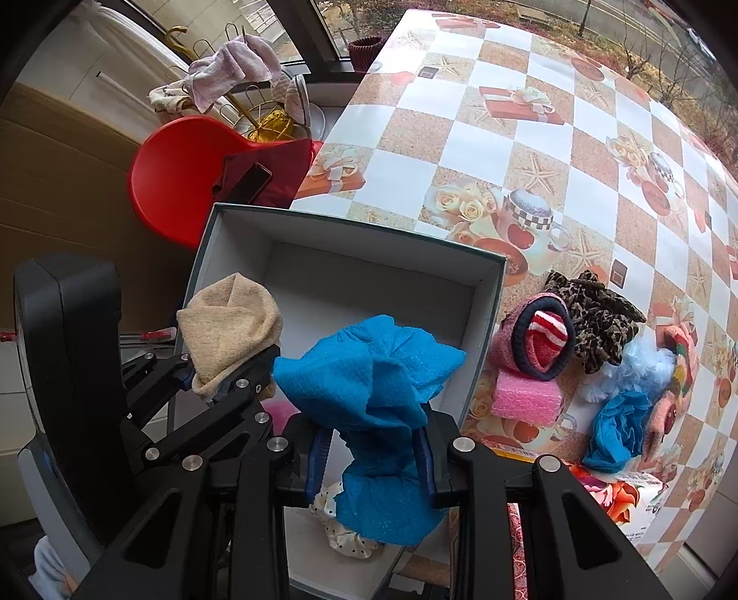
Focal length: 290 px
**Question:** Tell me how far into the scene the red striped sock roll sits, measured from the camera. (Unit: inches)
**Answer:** 6.5 in

